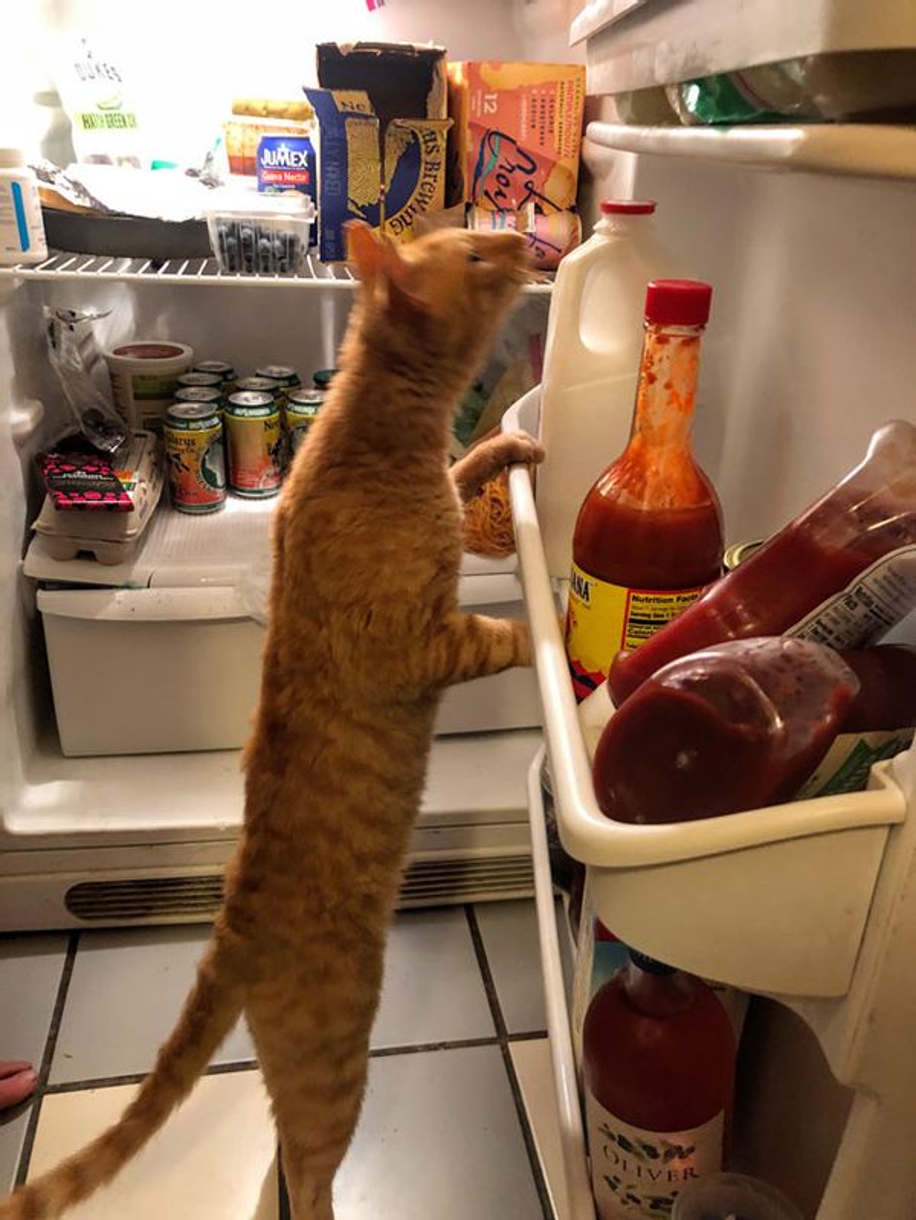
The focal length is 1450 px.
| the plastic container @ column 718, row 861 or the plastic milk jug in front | The plastic container |
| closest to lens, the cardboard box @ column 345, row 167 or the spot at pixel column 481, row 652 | The spot at pixel column 481, row 652 |
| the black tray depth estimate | 1.4 metres |
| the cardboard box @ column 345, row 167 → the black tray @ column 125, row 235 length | 0.2 metres |
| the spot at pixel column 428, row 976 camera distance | 1.4 metres |
